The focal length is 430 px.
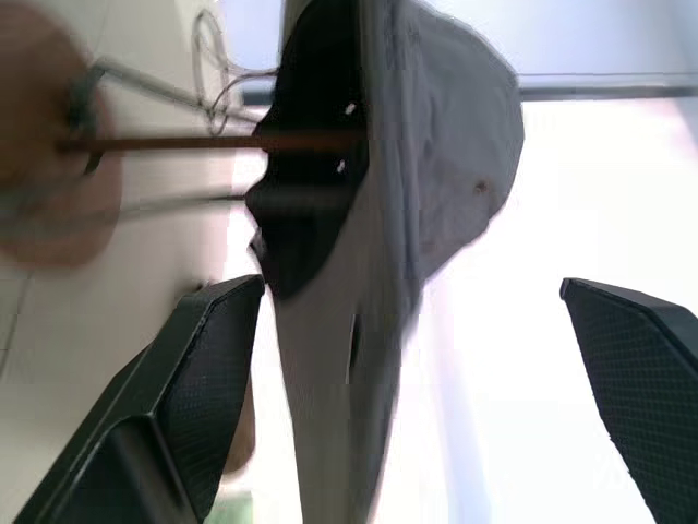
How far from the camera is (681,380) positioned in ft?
0.217

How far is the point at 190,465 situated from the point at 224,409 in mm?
13

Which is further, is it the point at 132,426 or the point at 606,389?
the point at 606,389

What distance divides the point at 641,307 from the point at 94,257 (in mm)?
324

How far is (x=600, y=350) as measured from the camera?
8.9 centimetres

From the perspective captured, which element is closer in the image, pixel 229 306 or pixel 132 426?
pixel 132 426

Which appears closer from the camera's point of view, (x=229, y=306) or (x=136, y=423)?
(x=136, y=423)

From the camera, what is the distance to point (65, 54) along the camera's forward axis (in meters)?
0.272

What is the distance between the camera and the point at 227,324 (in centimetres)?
8.0

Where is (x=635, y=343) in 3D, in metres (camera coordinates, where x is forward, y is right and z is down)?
(0.077, 0.053, 0.015)

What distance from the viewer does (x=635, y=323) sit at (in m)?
0.077

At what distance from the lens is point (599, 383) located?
8.9cm

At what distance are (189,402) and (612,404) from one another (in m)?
0.079

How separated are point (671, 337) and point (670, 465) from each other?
2.1 cm

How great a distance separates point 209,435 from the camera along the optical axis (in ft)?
0.236

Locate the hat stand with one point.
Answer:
(164,141)

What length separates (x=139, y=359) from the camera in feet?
0.214

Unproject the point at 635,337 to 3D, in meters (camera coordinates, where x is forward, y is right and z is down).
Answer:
(0.077, 0.053, 0.014)
